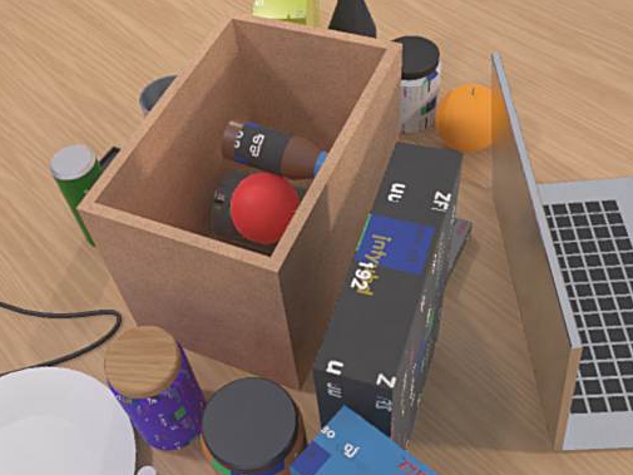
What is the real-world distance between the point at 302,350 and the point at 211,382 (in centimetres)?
11.9

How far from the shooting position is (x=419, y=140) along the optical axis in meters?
0.968

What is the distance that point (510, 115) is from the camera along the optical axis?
683 mm

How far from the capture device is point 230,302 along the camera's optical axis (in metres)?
0.660

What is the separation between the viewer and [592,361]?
0.745 metres

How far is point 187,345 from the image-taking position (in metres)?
0.784

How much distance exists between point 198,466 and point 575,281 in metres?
0.449

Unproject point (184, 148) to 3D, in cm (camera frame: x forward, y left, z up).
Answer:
(77.3, 14.1, 9.5)

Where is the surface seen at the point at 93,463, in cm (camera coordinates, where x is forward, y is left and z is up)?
(71.5, 22.7, -23.0)

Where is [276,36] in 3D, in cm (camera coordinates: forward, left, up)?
(78.9, 4.4, 21.5)

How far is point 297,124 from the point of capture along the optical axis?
883 millimetres

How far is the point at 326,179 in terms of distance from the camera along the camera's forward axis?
64.0 centimetres

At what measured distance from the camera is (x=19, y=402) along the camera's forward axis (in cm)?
75.7

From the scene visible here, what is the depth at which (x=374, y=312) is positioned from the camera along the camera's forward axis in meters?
0.480
